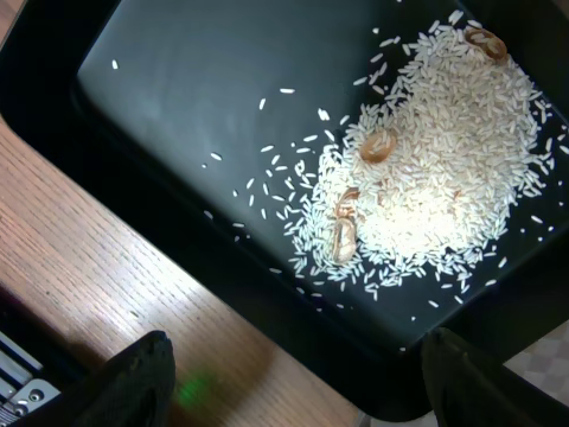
* **camera range to the spot at pixel <498, 335>:** 7.9 in
* **the spot at pixel <302, 387> distance to camera:** 10.3 in
* **real distance the spot at pixel <498, 335> to the spot at pixel <159, 123>:** 8.4 in
* **true distance the spot at pixel <264, 263> to the spot at pixel <460, 89>:** 5.5 in
* **distance camera to the spot at pixel <544, 25>:** 5.8 in
